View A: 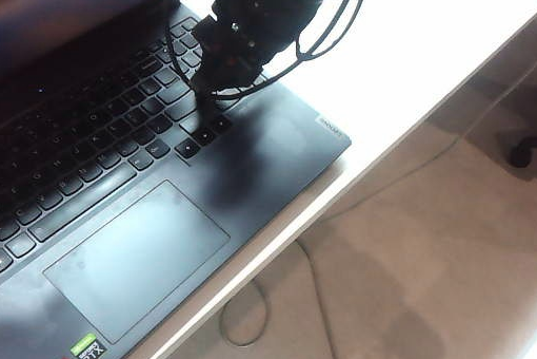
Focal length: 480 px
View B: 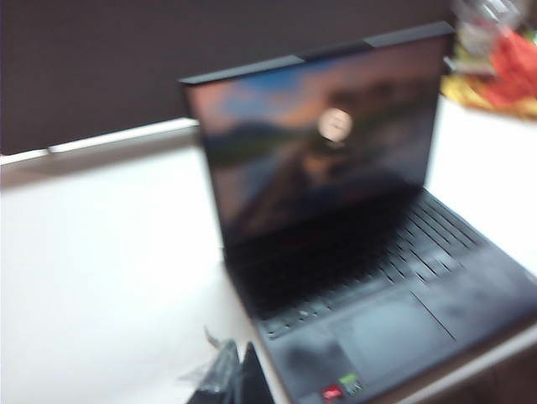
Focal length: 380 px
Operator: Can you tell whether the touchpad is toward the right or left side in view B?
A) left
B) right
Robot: B
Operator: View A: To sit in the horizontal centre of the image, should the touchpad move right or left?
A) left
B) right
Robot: B
